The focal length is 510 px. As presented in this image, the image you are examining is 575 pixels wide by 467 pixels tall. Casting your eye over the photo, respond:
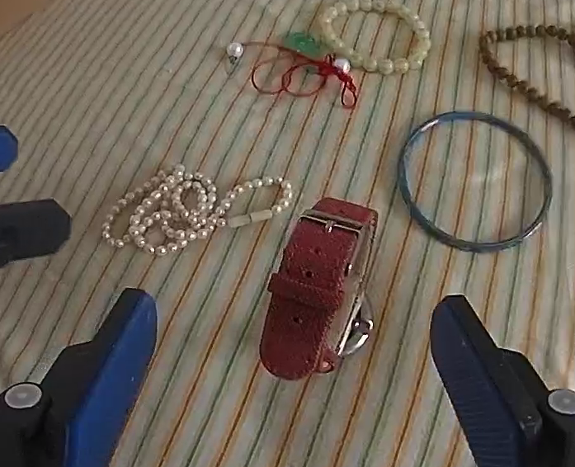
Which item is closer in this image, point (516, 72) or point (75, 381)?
point (75, 381)

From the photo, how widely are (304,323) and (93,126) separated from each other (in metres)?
0.164

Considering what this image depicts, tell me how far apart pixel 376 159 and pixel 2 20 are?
0.854 feet

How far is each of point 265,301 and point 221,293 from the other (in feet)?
0.057

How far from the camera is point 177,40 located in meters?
0.263

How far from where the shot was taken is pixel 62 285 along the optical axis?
0.203 meters

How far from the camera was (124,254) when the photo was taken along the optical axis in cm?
20.7

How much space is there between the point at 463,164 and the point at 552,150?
0.046 meters

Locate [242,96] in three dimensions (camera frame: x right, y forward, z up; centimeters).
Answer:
(-2.2, 24.0, 6.6)

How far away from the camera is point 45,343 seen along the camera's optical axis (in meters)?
0.191

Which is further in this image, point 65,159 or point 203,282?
point 65,159

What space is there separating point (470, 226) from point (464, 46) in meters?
0.108

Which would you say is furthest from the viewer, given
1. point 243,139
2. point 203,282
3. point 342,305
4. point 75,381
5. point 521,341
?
point 243,139

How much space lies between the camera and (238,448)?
167 millimetres

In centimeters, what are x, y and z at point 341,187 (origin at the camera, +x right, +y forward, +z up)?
(2.3, 21.2, 1.9)

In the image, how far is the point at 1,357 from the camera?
7.42 inches

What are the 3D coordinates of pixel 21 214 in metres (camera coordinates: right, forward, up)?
(-0.079, 0.136, 0.004)

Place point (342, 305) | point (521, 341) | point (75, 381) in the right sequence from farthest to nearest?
1. point (521, 341)
2. point (342, 305)
3. point (75, 381)

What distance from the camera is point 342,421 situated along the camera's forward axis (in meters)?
0.169

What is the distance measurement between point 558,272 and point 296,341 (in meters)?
0.115

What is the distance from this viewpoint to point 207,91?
0.244 meters

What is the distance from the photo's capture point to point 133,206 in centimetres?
21.8

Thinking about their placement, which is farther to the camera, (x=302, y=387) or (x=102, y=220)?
(x=102, y=220)
